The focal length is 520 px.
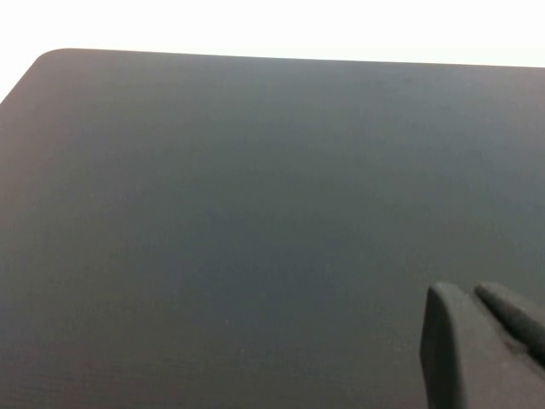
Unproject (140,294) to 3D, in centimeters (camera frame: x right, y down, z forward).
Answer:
(-7.8, 4.9, 30.3)

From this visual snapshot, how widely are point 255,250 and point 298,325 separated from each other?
0.216 feet

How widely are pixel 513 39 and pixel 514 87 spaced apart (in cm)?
6.8

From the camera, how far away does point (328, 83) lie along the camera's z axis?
0.506m

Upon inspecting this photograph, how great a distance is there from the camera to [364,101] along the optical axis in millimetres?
471

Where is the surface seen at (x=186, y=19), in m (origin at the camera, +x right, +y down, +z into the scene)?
(-0.097, -0.211, 0.578)

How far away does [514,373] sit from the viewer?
80 mm

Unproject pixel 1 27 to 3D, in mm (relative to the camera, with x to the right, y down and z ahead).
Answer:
(-332, -221, 633)

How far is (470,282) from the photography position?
0.287m

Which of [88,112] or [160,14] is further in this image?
[160,14]

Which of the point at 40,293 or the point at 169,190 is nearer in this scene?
the point at 40,293

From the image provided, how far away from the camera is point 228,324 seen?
279 millimetres

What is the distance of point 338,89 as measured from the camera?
0.494m

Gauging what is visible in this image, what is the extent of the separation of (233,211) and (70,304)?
0.118 metres

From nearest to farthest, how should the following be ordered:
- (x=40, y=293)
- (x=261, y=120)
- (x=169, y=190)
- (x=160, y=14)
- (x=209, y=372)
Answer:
1. (x=209, y=372)
2. (x=40, y=293)
3. (x=169, y=190)
4. (x=261, y=120)
5. (x=160, y=14)

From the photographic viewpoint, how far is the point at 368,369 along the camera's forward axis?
24.9 cm

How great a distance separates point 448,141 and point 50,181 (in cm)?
31.0

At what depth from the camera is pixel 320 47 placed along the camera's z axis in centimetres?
57.4

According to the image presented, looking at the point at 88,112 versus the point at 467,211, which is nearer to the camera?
the point at 467,211

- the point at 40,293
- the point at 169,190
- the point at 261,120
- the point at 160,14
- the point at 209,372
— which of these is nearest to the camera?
the point at 209,372

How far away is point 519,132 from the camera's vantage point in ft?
1.355

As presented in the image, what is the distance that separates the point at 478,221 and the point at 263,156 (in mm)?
166

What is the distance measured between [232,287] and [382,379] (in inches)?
3.94
